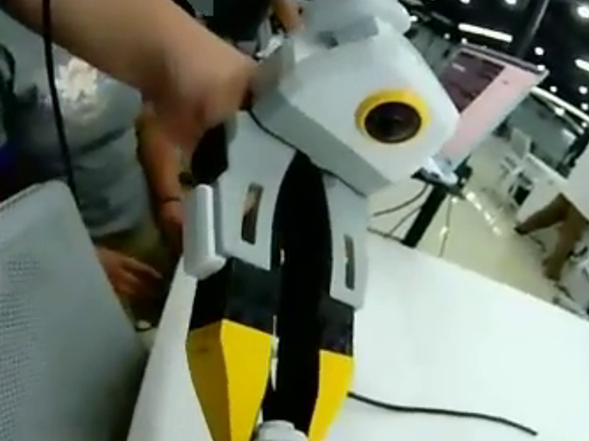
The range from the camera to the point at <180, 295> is 14.8 inches.
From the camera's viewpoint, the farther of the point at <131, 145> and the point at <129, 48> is the point at <131, 145>.
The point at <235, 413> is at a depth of 4.1 inches.
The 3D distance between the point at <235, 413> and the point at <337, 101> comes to 4.5 inches.
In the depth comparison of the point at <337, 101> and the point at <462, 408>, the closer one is the point at <337, 101>.
